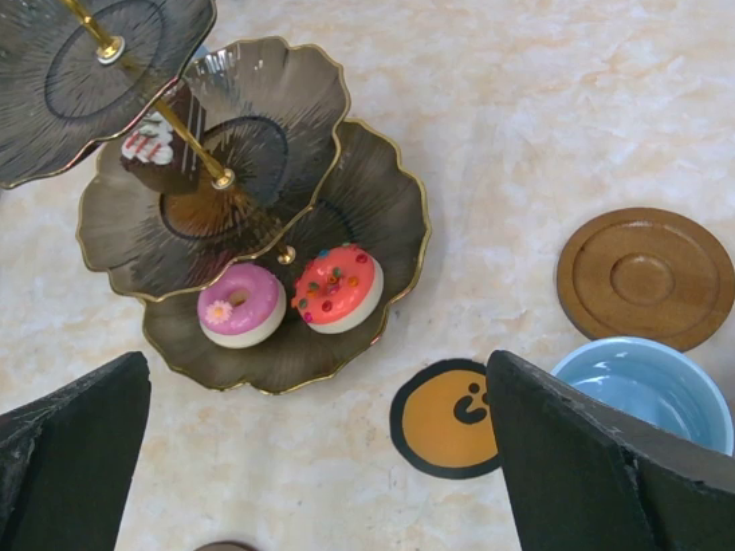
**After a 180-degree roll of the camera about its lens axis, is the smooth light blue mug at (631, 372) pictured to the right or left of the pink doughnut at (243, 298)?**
left

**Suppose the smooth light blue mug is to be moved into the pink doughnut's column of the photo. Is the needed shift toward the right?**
no

